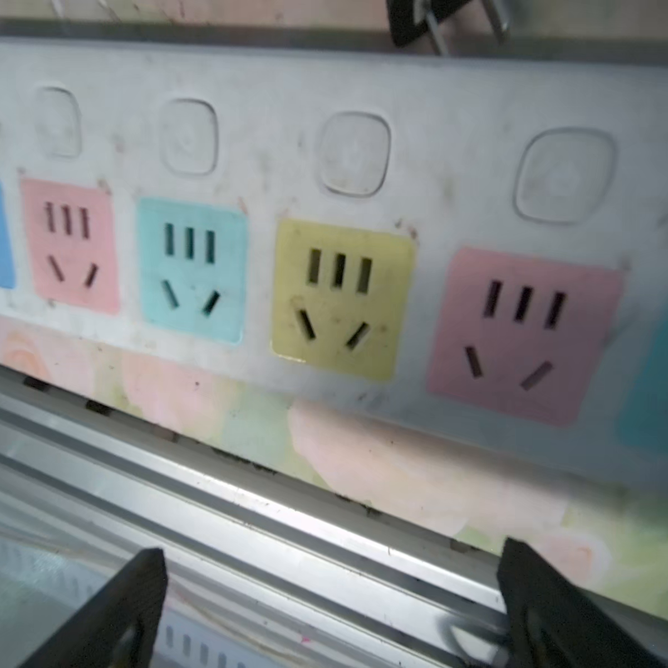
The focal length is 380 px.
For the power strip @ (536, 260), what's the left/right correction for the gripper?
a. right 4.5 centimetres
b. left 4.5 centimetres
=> a. right 4.5 centimetres
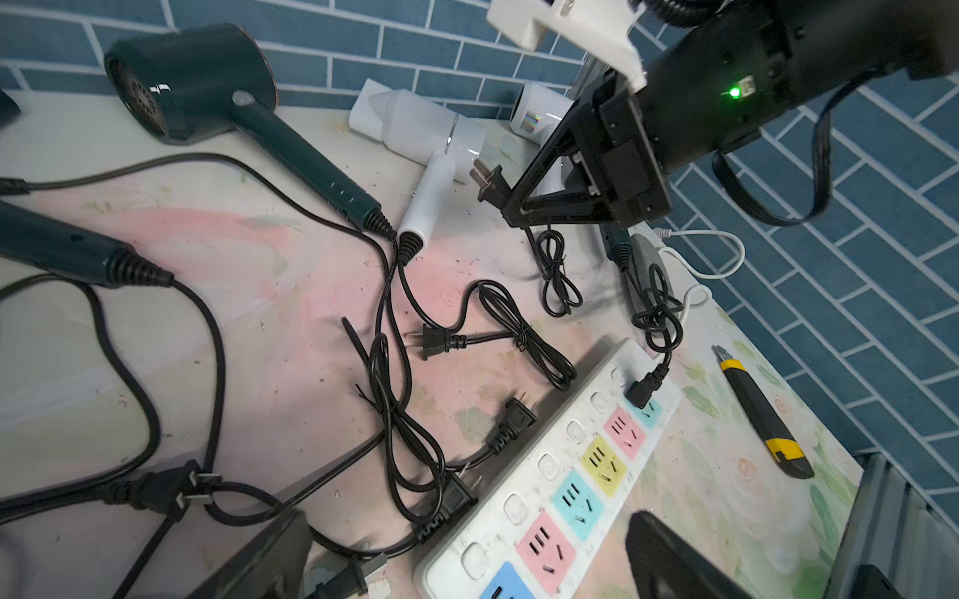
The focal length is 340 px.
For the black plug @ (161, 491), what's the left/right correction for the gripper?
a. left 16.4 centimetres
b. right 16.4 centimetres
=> a. left 16.4 centimetres
